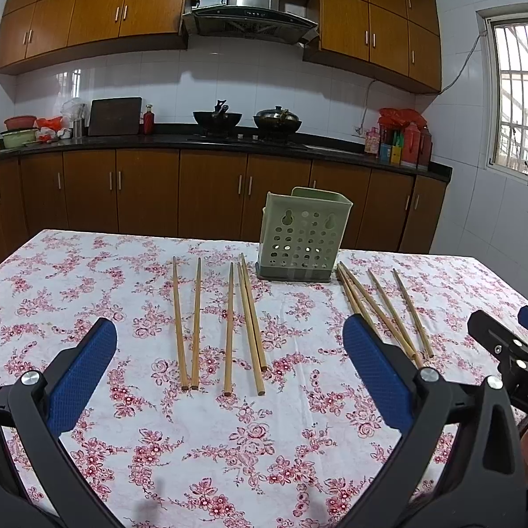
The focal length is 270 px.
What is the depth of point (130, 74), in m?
1.730
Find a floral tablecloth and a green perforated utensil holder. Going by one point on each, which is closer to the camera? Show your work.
Floral tablecloth: at (143, 418), depth ≈ 19.8 cm
Green perforated utensil holder: at (300, 236), depth ≈ 41.3 cm
Comparison: 19.8 < 41.3
Closer: floral tablecloth
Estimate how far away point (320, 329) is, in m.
0.333
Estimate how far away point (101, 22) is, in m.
1.236
